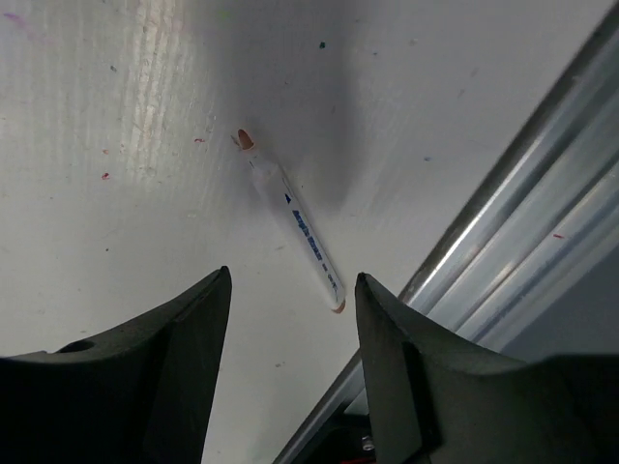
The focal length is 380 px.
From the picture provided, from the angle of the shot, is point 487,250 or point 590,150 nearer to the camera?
point 590,150

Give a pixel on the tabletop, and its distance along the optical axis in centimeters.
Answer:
[116, 145], 14.6 centimeters

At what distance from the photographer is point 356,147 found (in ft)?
0.511

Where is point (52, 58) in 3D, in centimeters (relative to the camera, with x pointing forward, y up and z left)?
(12.4, 5.9, 8.5)

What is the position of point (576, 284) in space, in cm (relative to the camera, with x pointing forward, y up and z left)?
(22.6, -3.0, -16.2)

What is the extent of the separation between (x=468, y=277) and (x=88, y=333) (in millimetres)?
218

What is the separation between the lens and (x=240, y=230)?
0.582 feet

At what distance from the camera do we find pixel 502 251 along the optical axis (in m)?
0.201

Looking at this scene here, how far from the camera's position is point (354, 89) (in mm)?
140

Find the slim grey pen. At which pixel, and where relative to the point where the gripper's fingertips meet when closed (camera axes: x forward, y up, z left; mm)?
(291, 217), offset (25, 25, 2)

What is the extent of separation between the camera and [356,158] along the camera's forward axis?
0.159 meters

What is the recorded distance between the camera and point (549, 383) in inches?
1.39

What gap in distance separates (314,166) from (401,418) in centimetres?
10.8

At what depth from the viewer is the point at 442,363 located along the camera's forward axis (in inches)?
2.45

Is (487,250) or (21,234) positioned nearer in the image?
(21,234)

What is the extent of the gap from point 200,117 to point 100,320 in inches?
5.36

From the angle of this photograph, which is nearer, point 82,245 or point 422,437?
point 422,437

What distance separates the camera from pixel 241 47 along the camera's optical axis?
0.419 ft
